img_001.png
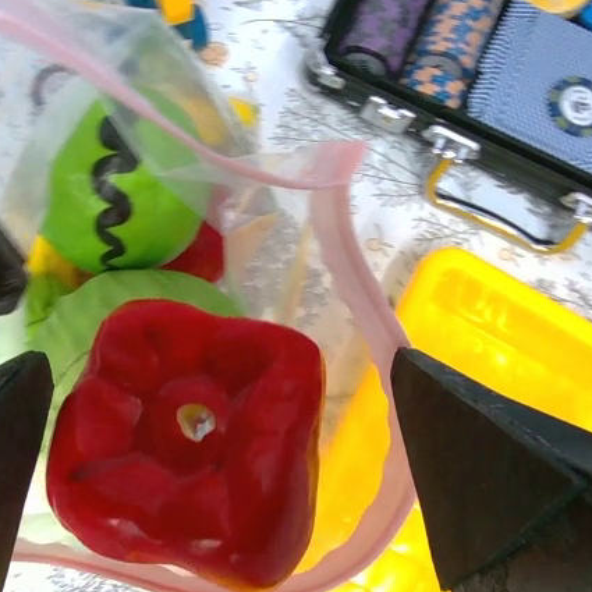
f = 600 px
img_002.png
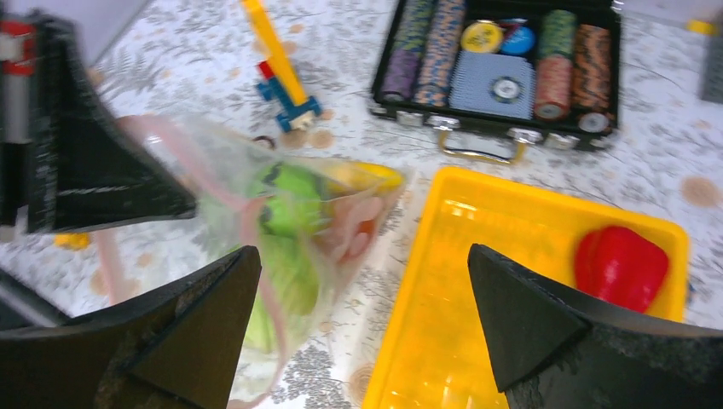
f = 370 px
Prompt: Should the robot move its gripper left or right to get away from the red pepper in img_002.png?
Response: left

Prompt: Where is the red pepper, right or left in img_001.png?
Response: left

